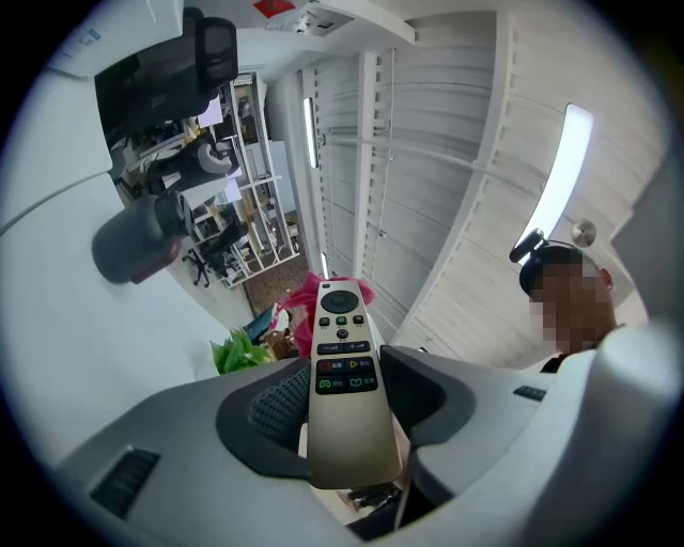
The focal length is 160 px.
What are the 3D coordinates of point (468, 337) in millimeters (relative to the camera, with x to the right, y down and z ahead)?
(1812, 976, 1921)

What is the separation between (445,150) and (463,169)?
0.27 meters

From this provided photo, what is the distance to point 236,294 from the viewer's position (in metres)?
3.80

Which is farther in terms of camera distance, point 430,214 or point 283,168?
point 283,168

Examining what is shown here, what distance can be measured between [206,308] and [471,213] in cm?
342.7

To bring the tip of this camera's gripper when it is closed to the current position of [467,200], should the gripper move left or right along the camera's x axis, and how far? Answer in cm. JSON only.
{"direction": "right", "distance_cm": 113.1}

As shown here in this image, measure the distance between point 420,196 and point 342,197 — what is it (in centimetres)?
162.8

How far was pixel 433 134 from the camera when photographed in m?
1.25

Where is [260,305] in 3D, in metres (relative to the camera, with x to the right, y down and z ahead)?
(-2.671, 1.100, 4.734)

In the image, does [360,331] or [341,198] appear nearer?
[360,331]

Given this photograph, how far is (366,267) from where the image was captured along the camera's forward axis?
3.52m

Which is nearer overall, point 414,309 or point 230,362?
point 230,362

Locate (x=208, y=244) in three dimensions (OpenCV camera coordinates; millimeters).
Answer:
(-1930, -376, 1895)

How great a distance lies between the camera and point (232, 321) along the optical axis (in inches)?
104.54

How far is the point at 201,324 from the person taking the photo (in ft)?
1.54

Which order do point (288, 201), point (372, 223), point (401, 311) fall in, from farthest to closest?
point (288, 201), point (401, 311), point (372, 223)

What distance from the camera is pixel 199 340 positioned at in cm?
40.4

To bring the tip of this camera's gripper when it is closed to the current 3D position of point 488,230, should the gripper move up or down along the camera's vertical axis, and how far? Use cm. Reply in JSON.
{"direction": "up", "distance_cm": 45.6}

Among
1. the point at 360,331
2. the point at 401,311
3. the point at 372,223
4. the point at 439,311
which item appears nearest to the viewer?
the point at 360,331

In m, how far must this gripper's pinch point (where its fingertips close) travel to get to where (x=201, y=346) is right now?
0.59

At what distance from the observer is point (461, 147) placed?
112.6 centimetres

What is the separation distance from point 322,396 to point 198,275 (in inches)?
107.29

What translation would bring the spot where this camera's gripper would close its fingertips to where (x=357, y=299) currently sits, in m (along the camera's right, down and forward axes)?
(0.002, -0.031, 0.012)

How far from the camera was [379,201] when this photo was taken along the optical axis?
7.678ft

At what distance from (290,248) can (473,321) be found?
3.83 metres

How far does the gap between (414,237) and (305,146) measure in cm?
291.7

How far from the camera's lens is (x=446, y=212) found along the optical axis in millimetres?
1627
